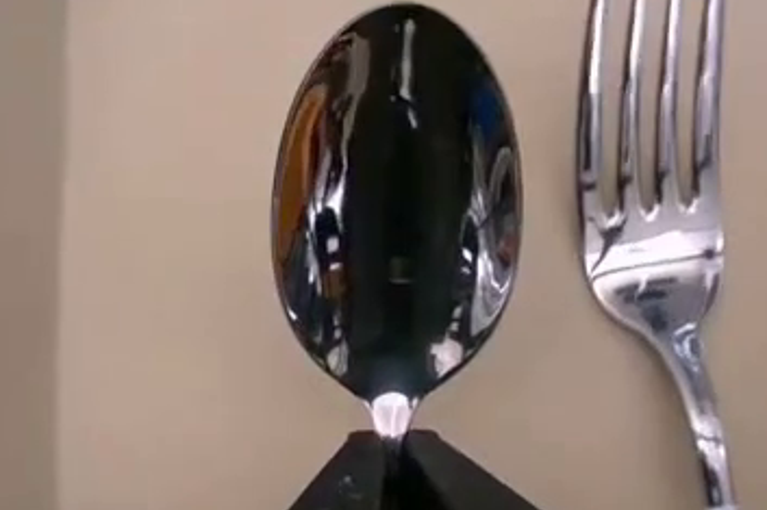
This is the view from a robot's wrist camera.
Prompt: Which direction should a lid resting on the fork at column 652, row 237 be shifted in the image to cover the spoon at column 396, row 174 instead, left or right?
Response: left

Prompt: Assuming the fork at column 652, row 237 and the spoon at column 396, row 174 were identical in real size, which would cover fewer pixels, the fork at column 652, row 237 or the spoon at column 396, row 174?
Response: the fork

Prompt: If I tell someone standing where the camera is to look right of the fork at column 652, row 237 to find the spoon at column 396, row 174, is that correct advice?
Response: no

